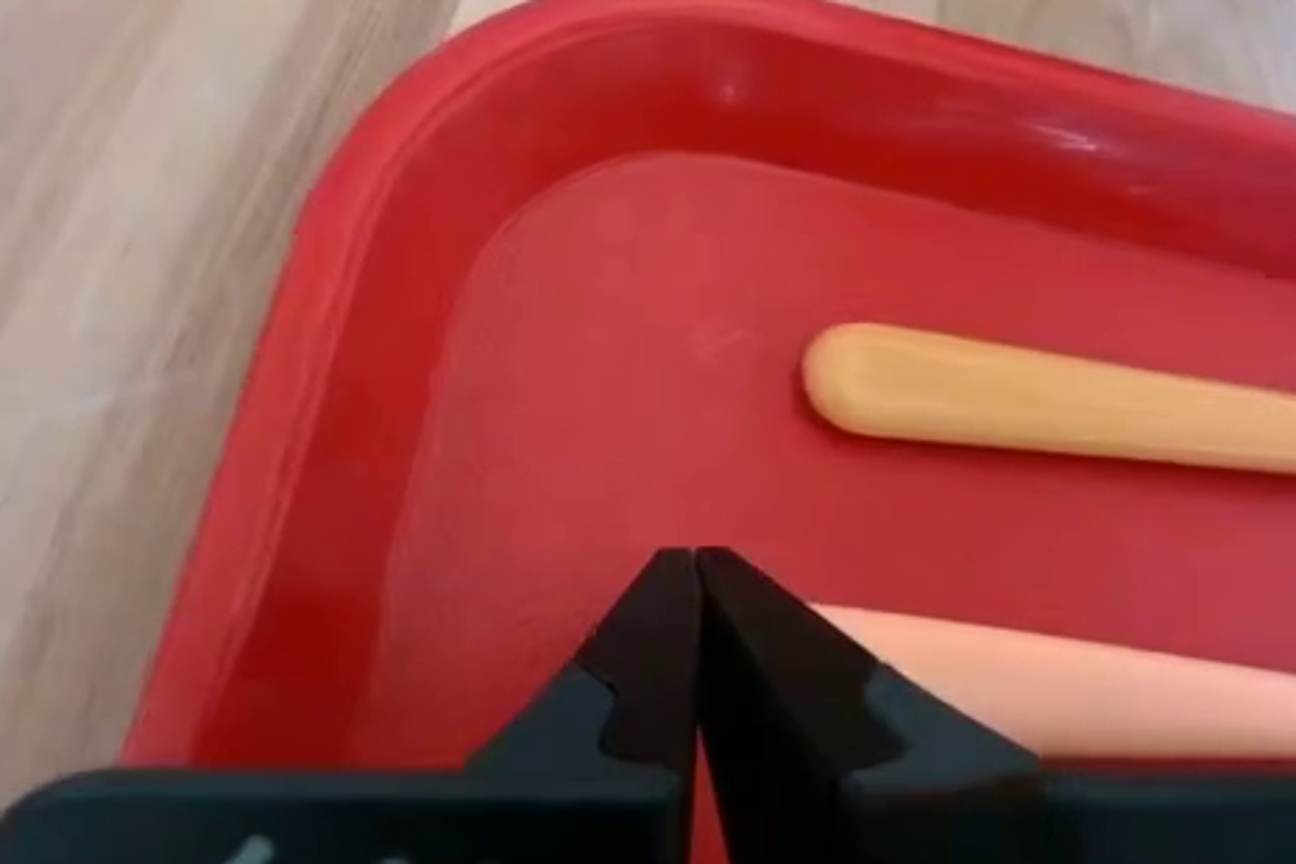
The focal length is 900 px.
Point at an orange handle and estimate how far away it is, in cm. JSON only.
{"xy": [904, 383], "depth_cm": 13.8}
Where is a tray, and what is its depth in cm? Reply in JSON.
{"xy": [692, 168], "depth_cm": 15.7}
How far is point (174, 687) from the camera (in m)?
0.093
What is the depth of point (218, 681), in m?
0.094
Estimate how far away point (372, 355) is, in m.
0.120
